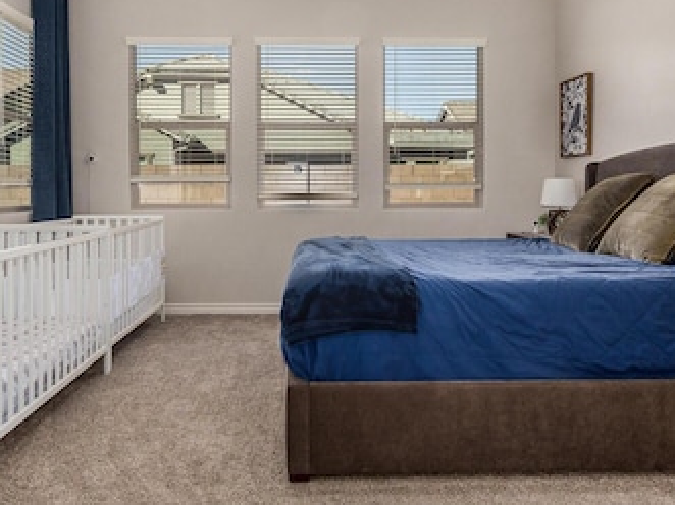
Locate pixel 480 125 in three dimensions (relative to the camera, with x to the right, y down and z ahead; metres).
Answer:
(1.04, -0.94, 4.18)

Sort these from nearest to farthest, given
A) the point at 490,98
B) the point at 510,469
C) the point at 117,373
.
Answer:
1. the point at 510,469
2. the point at 117,373
3. the point at 490,98

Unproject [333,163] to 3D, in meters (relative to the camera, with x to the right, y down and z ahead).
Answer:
(-0.04, -0.66, 4.14)

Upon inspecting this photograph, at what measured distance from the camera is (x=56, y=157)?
3.57 metres

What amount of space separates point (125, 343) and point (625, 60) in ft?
10.9

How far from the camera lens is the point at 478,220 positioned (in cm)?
423

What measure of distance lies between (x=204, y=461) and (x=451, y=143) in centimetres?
297

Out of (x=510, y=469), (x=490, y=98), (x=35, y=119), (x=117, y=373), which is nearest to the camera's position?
(x=510, y=469)

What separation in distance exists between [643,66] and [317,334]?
2.48 m

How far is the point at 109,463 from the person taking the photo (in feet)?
6.41

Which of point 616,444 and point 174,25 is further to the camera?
point 174,25

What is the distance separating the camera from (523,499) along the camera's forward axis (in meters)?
1.79

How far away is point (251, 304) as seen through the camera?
13.6 ft

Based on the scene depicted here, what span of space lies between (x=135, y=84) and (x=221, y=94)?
62 centimetres

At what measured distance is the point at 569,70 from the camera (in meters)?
3.90

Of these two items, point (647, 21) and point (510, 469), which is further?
point (647, 21)

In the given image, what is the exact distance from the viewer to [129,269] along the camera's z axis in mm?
3126

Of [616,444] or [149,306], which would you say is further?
[149,306]

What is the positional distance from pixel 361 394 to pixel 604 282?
33.4 inches

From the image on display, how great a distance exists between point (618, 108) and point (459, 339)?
2241 mm

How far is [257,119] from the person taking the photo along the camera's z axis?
13.2 feet

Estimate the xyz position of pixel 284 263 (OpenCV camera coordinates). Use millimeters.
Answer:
(-390, 66, 4146)

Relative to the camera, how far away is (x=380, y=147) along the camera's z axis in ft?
13.6
